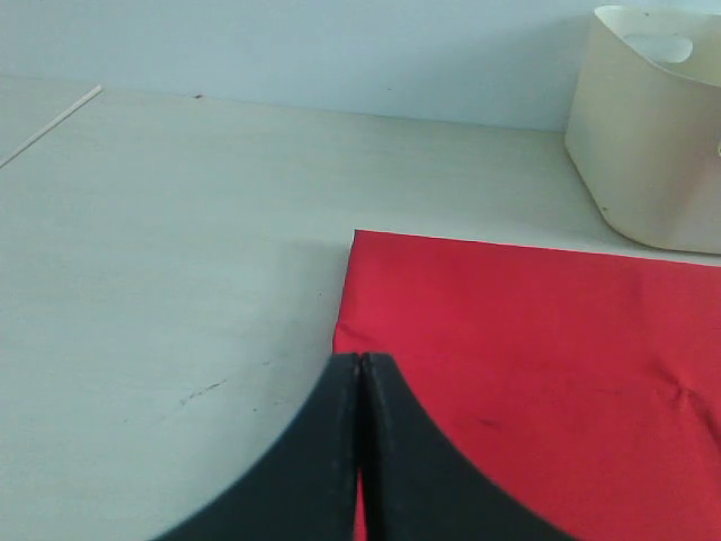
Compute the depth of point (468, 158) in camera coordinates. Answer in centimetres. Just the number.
59.3
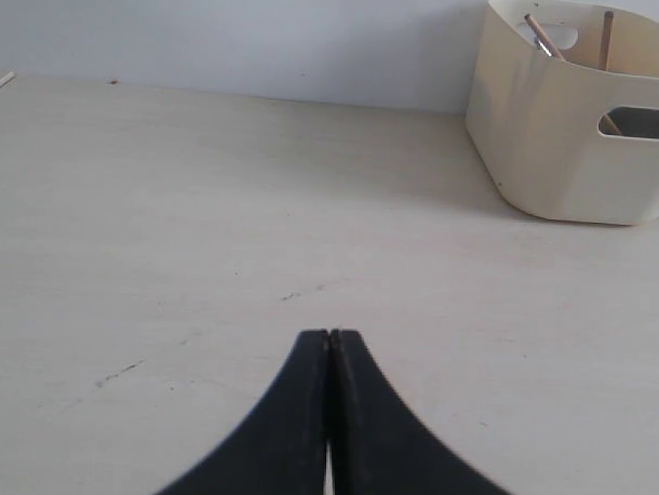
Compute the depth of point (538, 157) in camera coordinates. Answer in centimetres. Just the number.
45.8
